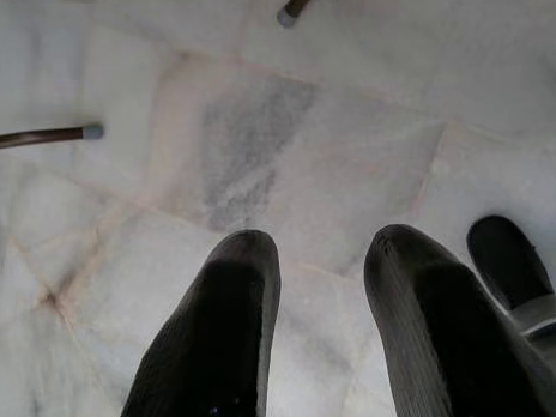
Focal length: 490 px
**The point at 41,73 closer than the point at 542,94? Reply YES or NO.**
NO

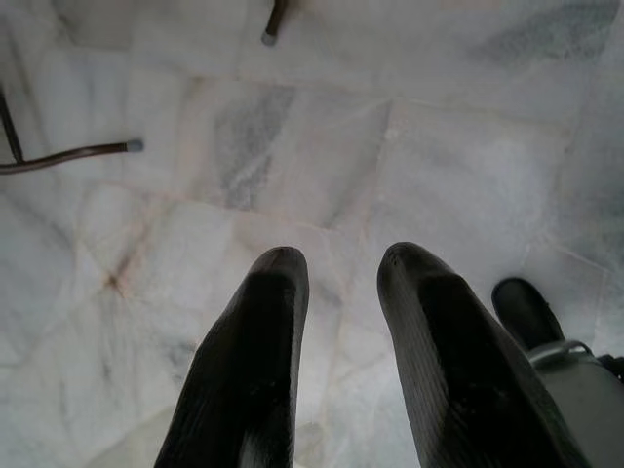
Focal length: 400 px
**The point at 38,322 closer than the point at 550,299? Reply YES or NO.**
NO

